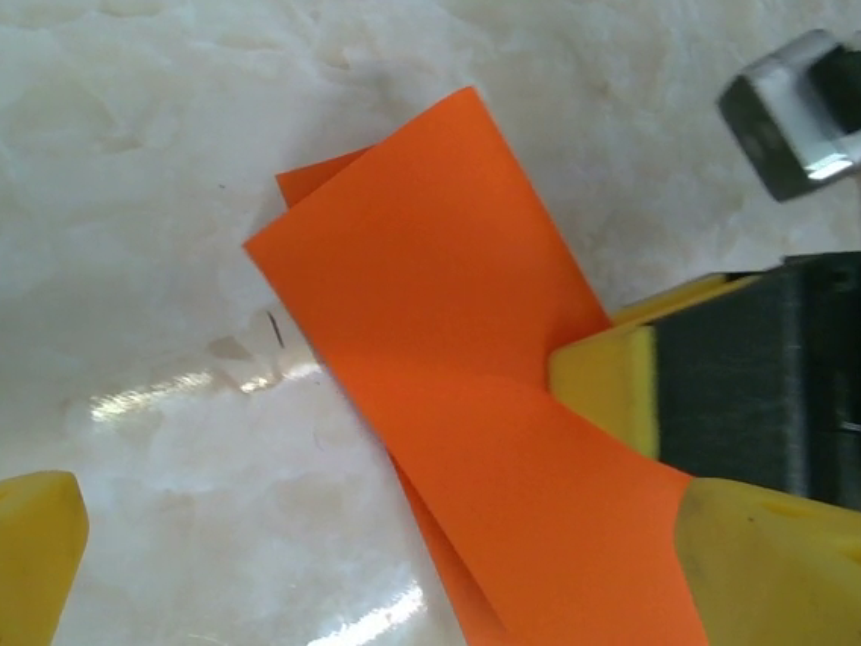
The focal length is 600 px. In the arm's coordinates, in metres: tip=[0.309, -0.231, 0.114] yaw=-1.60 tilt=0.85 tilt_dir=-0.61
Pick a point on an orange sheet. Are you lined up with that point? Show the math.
Orange sheet: pixel (425, 270)
Where the gripper would land if it went straight down: (200, 465)
Offset right in the image ≈ 0.062 m
Offset up in the image ≈ 0.062 m
Image right, in the arm's axes = (cos(yaw), sin(yaw)) = (cos(-1.60), sin(-1.60)) = (-0.029, -1.000)
Image up, in the arm's axes = (-sin(yaw), cos(yaw)) = (1.000, -0.029)
Move = offset right · image right + offset up · image up = 0.062 · (-0.029, -1.000) + 0.062 · (1.000, -0.029) = (0.060, -0.064) m
Goal = tip + move = (0.309, -0.231) + (0.060, -0.064) = (0.369, -0.295) m
Length of the move = √(0.060² + (-0.064)²) = 0.088 m
Lined up (within 0.02 m)? 0.088 ≥ 0.02, so no
